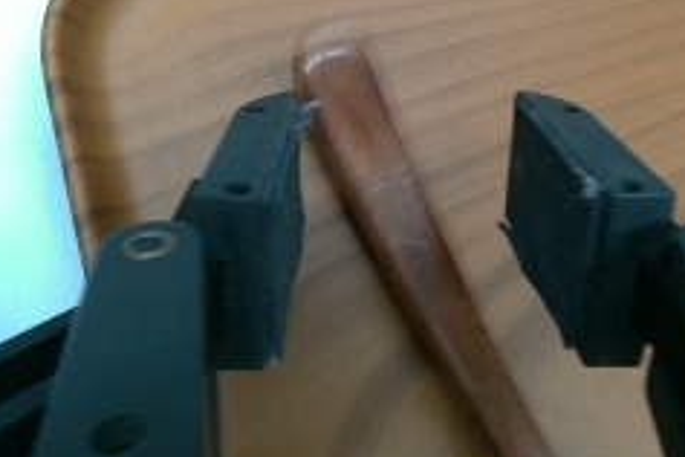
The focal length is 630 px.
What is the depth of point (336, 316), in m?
0.114
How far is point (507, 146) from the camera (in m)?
0.134
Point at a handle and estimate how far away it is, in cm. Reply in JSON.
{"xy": [391, 201], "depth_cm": 11.8}
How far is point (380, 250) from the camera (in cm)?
11.7
